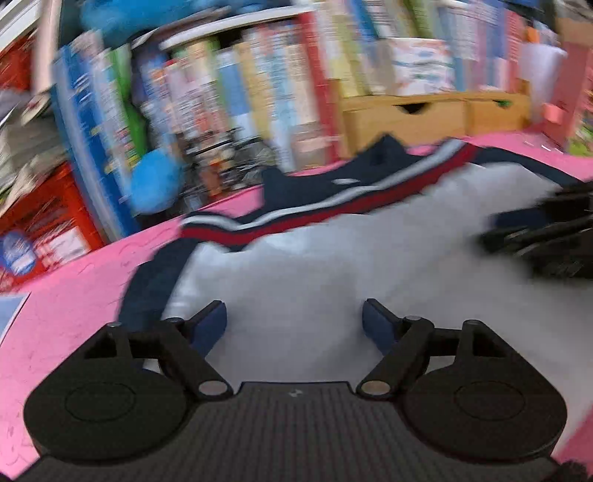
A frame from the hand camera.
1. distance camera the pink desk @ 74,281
I'd estimate 26.5cm.
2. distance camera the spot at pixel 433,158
I'd estimate 25.9cm.
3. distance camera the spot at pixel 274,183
I'd estimate 26.5cm.
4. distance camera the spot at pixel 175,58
I'd estimate 27.4cm.
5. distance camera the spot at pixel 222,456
I'd estimate 3.7cm.
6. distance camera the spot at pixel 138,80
I'd estimate 26.5cm.
